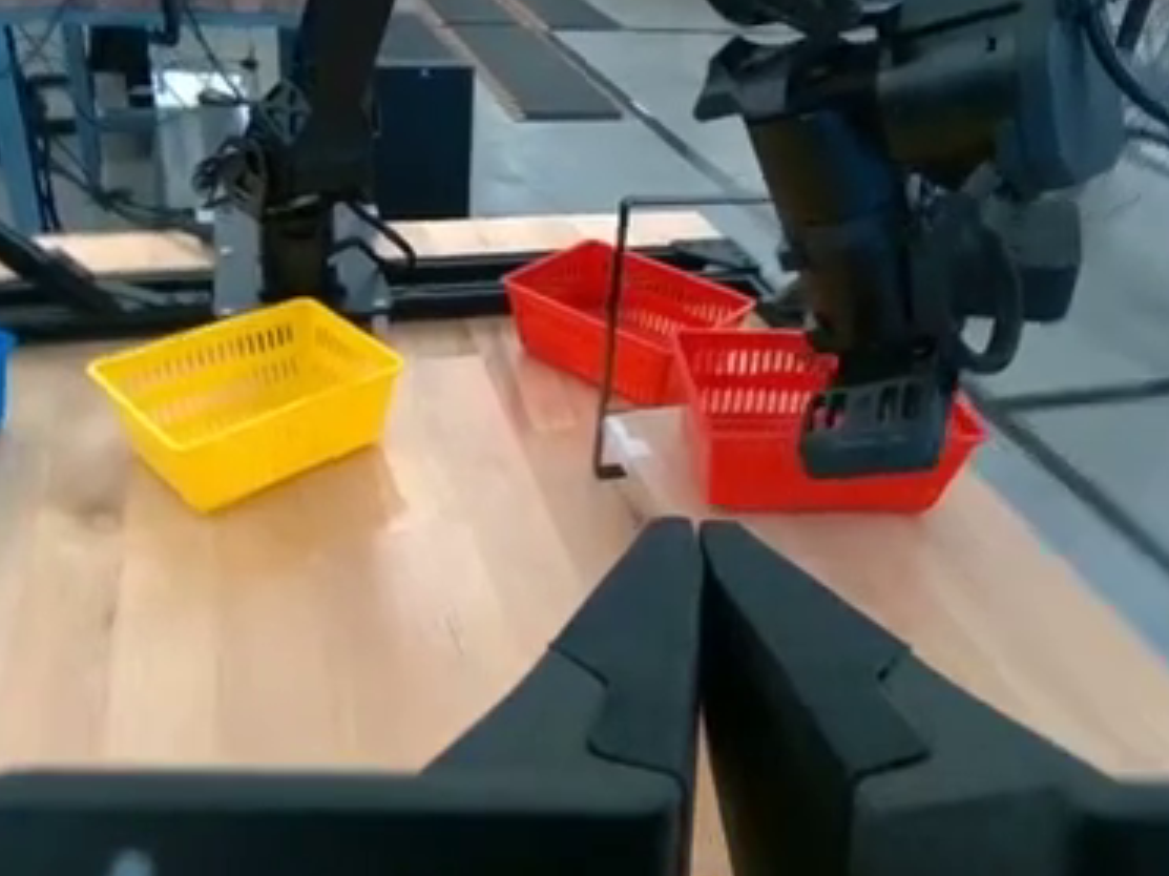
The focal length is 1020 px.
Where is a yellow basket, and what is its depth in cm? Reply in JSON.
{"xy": [225, 398], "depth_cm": 65.6}
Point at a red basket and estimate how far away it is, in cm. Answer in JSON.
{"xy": [672, 304], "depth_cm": 78.6}
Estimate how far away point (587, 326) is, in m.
0.712
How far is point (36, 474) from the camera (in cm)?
60.1
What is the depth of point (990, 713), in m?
0.067
